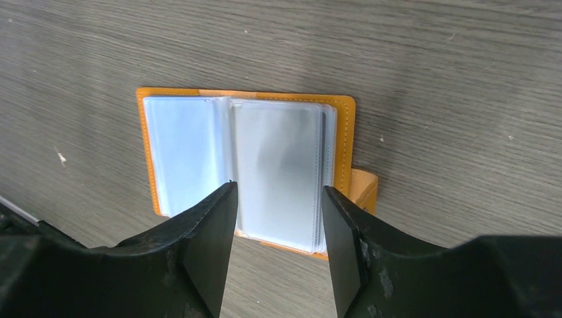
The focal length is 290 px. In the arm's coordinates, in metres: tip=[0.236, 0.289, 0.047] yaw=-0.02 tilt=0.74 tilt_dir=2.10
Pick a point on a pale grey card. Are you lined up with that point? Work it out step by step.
Pale grey card: at (278, 159)
Going straight down, the gripper lands at: (296, 177)
Gap right in the image ≈ -0.011 m
Gap up in the image ≈ 0.010 m
Image right, in the arm's axes = (cos(yaw), sin(yaw)) = (cos(-0.02), sin(-0.02)) = (1.000, -0.020)
Image up, in the arm's axes = (-sin(yaw), cos(yaw)) = (0.020, 1.000)
Move = gap right × image right + gap up × image up = -0.011 × (1.000, -0.020) + 0.010 × (0.020, 1.000) = (-0.011, 0.010) m
Target = tip + move = (0.236, 0.289) + (-0.011, 0.010) = (0.225, 0.299) m
Length of the move = √((-0.011)² + 0.010²) = 0.015 m
Lined up (within 0.02 m)? 0.015 < 0.02, so yes
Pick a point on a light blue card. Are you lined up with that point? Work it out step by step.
Light blue card: at (181, 152)
Going straight down, the gripper lands at: (296, 177)
Gap right in the image ≈ -0.087 m
Gap up in the image ≈ 0.007 m
Image right, in the arm's axes = (cos(yaw), sin(yaw)) = (cos(-0.02), sin(-0.02)) = (1.000, -0.020)
Image up, in the arm's axes = (-sin(yaw), cos(yaw)) = (0.020, 1.000)
Move = gap right × image right + gap up × image up = -0.087 × (1.000, -0.020) + 0.007 × (0.020, 1.000) = (-0.087, 0.009) m
Target = tip + move = (0.236, 0.289) + (-0.087, 0.009) = (0.149, 0.298) m
Length of the move = √((-0.087)² + 0.009²) = 0.087 m
Lined up (within 0.02 m)? 0.087 ≥ 0.02, so no
